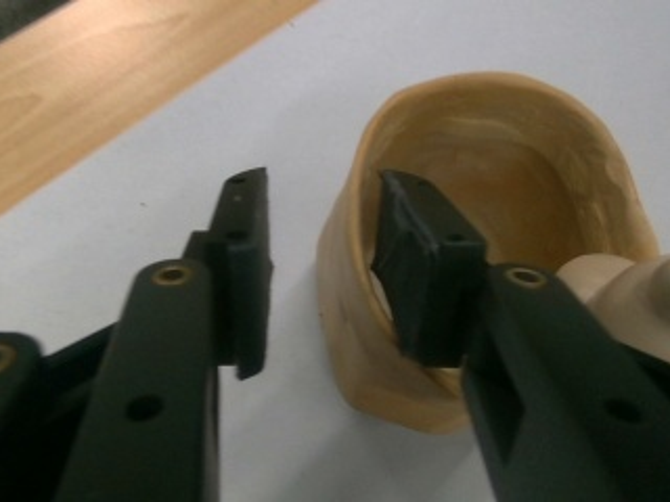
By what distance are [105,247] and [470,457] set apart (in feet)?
0.490

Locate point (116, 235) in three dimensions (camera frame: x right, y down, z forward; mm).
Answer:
(-84, -6, 166)

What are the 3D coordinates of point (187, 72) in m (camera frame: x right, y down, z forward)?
(-0.071, -0.086, 0.210)

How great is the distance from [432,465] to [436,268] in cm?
9.8

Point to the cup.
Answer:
(480, 210)

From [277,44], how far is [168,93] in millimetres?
56

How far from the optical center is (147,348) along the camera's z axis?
6.1 centimetres

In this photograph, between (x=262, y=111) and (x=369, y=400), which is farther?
(x=262, y=111)

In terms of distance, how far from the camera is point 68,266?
16.0 cm

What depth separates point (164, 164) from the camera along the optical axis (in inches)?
6.93

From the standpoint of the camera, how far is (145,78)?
20.8 cm

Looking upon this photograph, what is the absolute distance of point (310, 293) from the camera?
0.548 feet

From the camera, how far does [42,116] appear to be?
0.645ft

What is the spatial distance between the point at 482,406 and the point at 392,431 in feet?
0.274

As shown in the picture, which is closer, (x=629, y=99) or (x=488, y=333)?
(x=488, y=333)

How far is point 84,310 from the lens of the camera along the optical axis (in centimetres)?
15.6

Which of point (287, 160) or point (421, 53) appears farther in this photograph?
point (421, 53)

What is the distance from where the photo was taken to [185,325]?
0.065 metres
